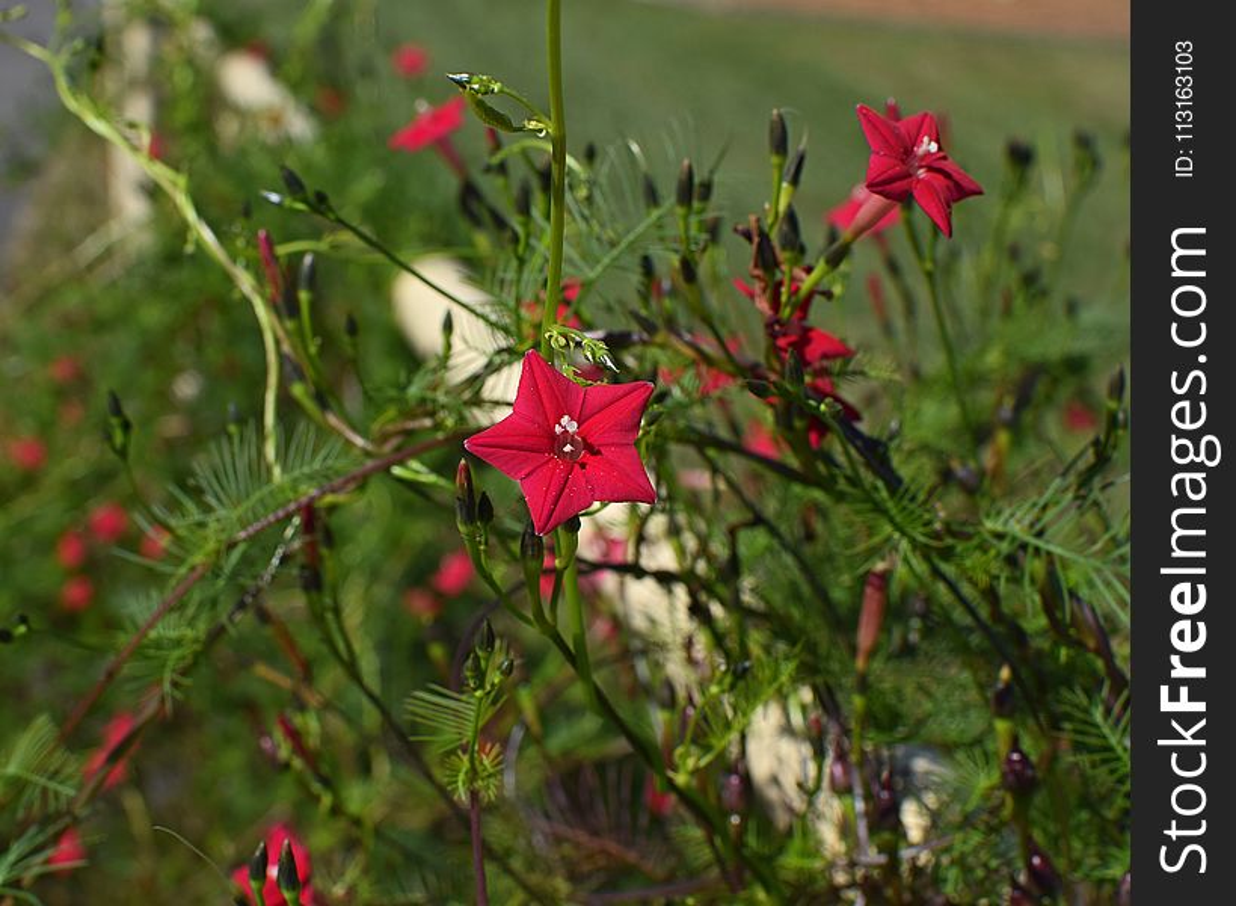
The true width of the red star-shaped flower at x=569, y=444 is 2 cm.
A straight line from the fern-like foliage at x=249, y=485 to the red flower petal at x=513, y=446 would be 8 cm long.
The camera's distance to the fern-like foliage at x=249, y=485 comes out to 31 cm.
